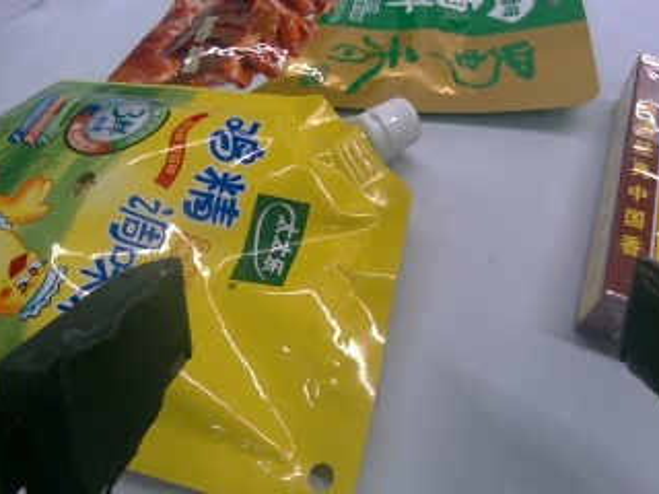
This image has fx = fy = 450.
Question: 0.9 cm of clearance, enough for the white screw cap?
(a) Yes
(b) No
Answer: b

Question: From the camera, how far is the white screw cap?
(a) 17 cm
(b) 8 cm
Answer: a

